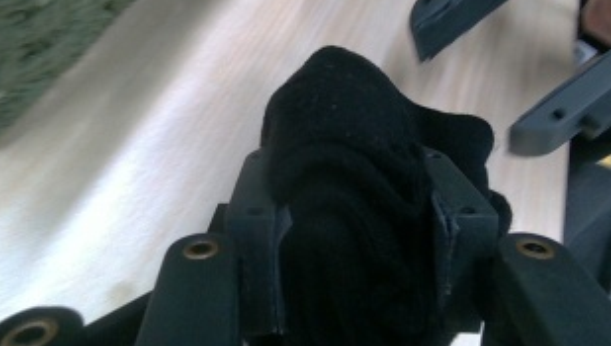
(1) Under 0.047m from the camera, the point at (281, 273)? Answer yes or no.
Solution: No
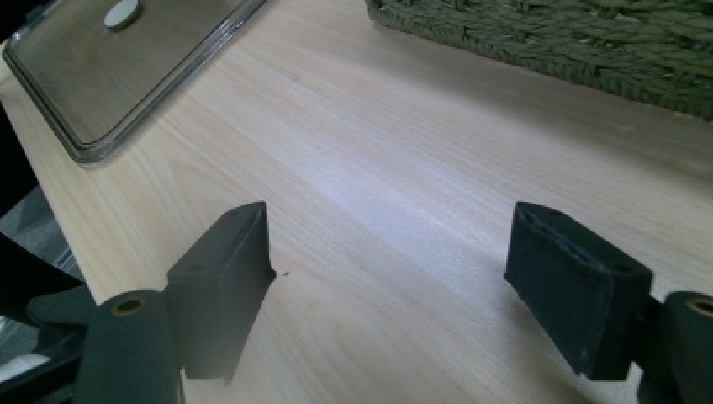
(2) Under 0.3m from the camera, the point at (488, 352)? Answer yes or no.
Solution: Yes
